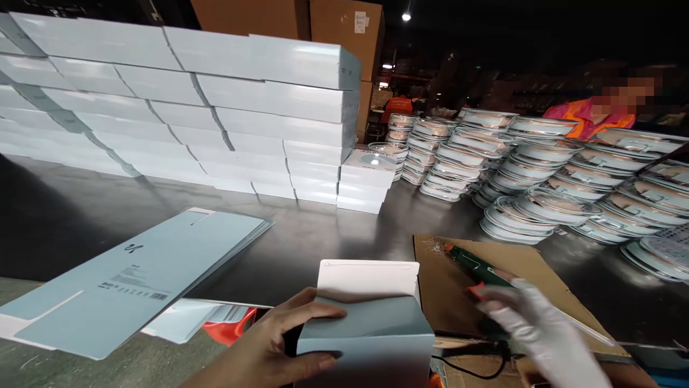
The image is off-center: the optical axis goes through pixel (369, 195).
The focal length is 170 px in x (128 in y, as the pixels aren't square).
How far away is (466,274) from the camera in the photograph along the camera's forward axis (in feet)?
1.205

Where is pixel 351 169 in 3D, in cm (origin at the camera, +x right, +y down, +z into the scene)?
(-4.6, -8.8, 43.5)

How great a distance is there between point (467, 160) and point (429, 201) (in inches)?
10.48

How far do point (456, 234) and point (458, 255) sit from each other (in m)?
0.513

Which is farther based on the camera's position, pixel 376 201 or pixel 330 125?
pixel 376 201

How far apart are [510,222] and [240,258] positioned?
685mm

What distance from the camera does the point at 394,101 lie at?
293.7 centimetres

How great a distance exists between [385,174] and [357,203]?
6.32 inches

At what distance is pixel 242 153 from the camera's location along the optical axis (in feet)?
1.506

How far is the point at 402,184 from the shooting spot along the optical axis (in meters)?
0.801

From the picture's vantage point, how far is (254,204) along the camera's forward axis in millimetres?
558

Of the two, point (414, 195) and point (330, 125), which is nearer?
point (330, 125)

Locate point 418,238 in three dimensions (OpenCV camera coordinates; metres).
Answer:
(0.128, 0.151, 0.456)

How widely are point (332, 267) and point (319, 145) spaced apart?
13.13 inches

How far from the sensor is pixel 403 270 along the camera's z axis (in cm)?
23.7

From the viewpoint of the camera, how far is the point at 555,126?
0.531 meters

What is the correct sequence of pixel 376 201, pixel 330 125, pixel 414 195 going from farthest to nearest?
pixel 414 195 → pixel 376 201 → pixel 330 125

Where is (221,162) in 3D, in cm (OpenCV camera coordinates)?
(-43.5, -12.7, 49.9)

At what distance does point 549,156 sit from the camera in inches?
17.91

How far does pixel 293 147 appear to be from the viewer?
1.356ft

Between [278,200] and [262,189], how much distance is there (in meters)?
0.069

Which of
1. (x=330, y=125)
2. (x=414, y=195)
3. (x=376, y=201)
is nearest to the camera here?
(x=330, y=125)
